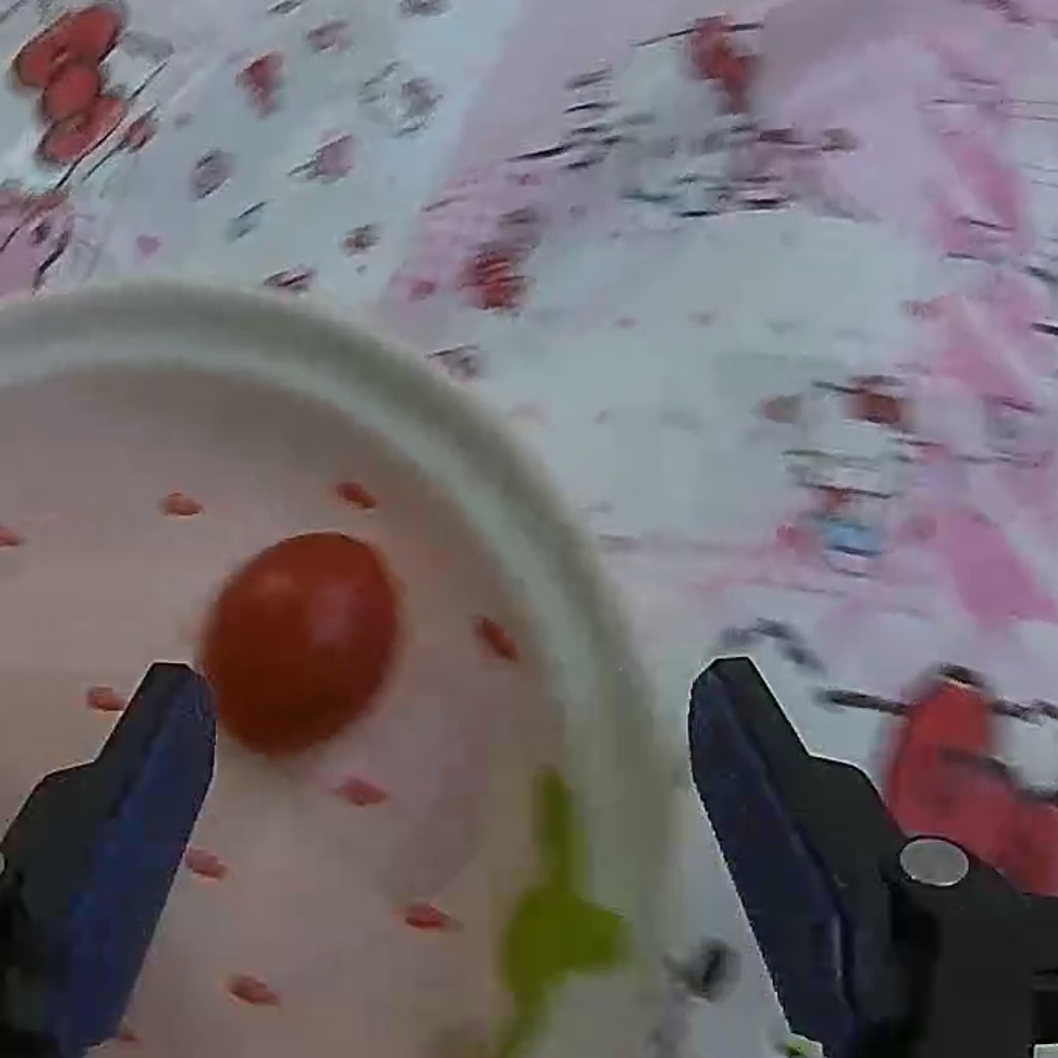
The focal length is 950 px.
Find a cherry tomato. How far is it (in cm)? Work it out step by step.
Pixel: (304, 626)
Edge pixels: (269, 547), (336, 732)
Size in the image = √((336 - 269)² + (732 - 547)²) = 197 px
Real size ≈ 3.3 cm
Depth = focal length · real size / size in the image = 950 · 3.3 / 197 = 15.9 cm
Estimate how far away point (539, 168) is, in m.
0.20
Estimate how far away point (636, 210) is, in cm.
19.8
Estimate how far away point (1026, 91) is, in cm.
20.8
